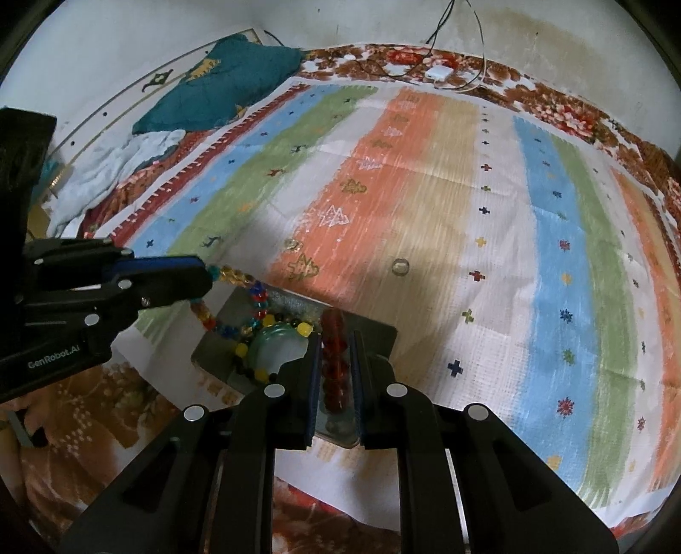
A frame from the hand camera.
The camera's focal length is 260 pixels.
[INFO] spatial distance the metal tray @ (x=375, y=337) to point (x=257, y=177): 35.1 cm.
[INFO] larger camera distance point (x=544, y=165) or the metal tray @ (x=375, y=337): Point (x=544, y=165).
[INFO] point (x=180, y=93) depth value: 56.8 cm.
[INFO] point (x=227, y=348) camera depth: 21.4 cm.
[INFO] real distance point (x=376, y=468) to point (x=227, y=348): 16.7 cm.
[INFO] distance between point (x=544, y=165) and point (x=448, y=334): 43.7 cm.
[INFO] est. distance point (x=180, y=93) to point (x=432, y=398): 99.2 cm.
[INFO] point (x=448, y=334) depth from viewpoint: 23.4 cm.
